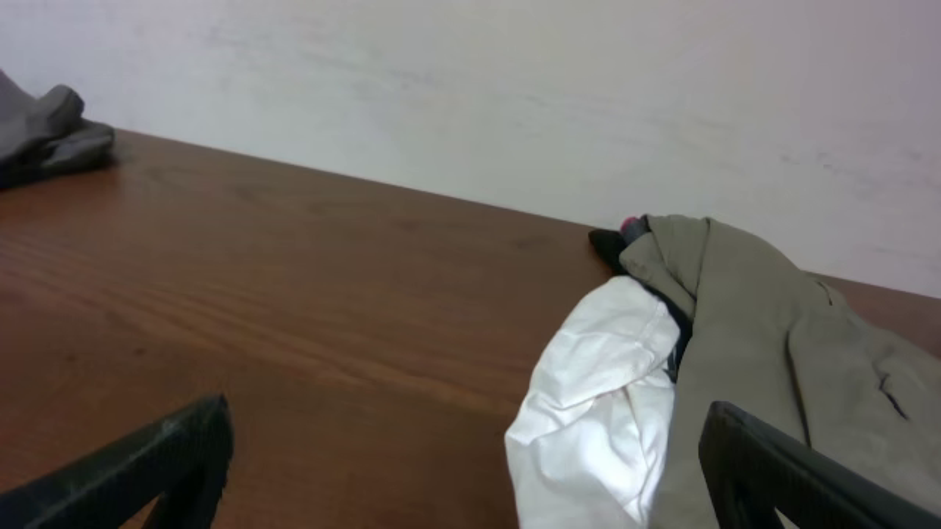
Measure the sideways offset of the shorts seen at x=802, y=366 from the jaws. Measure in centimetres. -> 23.7 right
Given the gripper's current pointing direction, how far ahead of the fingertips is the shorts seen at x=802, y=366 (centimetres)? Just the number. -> 20.5
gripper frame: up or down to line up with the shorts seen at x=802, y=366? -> down
